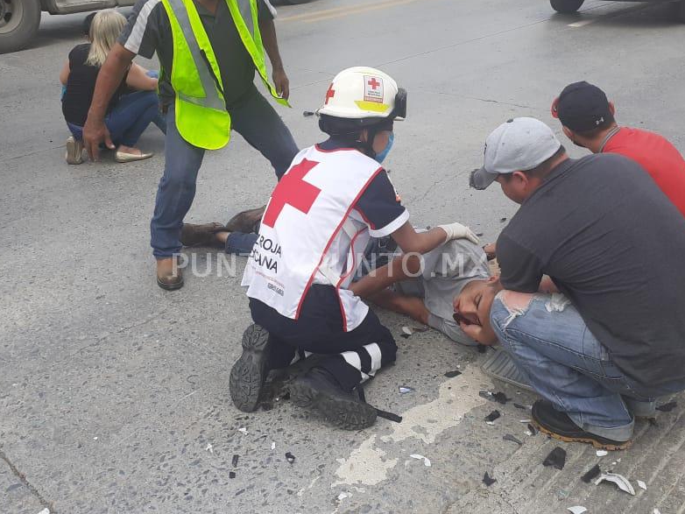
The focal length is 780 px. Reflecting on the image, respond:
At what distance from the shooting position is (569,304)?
2.83 meters

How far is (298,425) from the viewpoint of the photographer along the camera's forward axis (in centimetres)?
309

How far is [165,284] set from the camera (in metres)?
4.23

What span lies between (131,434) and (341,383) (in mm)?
857

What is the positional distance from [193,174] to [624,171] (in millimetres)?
2271

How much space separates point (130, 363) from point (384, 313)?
4.14ft

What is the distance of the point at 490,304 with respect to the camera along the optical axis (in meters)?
3.12

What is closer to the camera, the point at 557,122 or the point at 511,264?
the point at 511,264

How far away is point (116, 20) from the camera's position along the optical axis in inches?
230

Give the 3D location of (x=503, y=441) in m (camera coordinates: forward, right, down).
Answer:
(2.96, 0.61, 0.71)

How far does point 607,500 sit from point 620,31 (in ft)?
28.0

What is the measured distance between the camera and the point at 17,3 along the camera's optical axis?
9806mm

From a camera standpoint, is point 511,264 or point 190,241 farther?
point 190,241

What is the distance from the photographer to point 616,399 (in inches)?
114

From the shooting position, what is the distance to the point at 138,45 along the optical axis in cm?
387

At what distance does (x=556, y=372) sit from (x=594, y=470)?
37cm

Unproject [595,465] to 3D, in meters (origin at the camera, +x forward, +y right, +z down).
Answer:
(2.81, 0.91, 0.75)

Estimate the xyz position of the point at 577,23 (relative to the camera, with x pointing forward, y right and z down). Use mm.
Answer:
(10477, 3150, -3134)

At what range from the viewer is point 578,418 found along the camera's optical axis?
288 cm

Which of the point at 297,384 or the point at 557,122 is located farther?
the point at 557,122

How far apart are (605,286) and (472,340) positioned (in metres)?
0.98

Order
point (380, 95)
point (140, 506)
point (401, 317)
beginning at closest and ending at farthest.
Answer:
point (140, 506) < point (380, 95) < point (401, 317)

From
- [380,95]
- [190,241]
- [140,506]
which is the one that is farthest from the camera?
[190,241]
